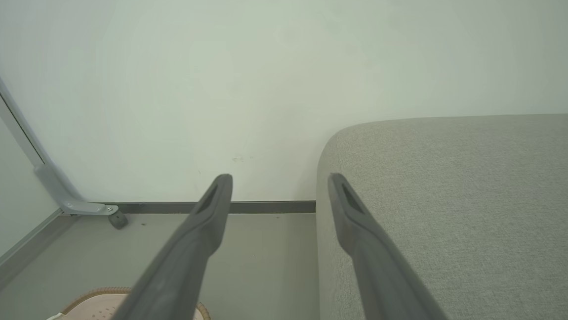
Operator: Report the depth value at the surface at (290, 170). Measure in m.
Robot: 0.688
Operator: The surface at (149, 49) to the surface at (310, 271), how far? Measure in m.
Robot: 0.630
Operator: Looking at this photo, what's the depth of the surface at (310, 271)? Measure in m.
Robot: 0.572
